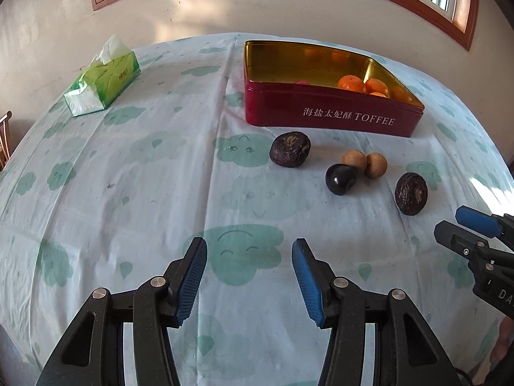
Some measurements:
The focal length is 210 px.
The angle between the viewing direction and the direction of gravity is 34°.
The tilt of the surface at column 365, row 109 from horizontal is 89°.
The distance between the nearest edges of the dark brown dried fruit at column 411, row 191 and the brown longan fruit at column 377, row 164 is 1.7 centimeters.
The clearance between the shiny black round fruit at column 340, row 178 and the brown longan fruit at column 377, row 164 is 2.1 centimeters.
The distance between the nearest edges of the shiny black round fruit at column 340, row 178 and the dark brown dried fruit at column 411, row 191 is 3.9 centimeters.
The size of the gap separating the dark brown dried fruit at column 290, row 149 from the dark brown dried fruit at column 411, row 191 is 8.4 centimeters.
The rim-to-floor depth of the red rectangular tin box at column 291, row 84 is 4.8 centimeters.
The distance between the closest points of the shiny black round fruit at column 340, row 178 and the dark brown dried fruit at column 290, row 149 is 2.0 centimeters.
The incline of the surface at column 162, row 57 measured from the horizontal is 0°.
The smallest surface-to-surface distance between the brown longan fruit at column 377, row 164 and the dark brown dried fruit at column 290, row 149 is 5.5 centimeters.
